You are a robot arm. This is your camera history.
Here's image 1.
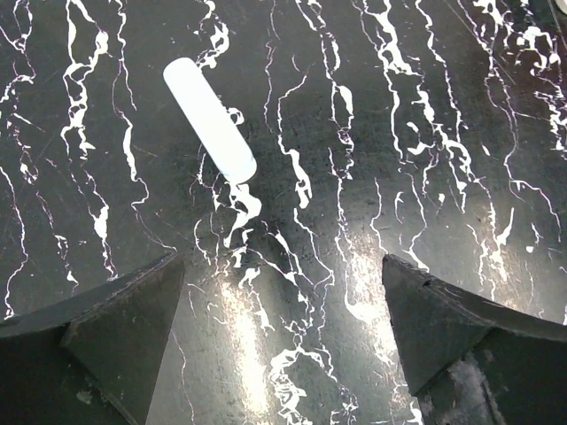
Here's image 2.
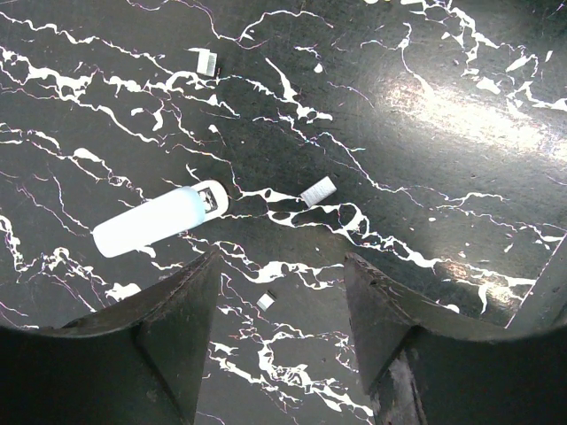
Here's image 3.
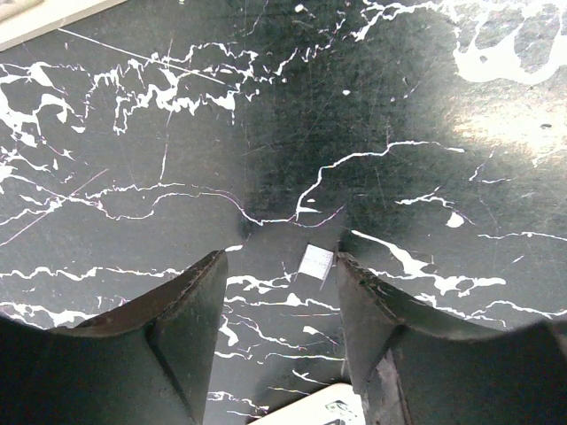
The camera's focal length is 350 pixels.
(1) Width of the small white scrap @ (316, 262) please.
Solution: 13 mm
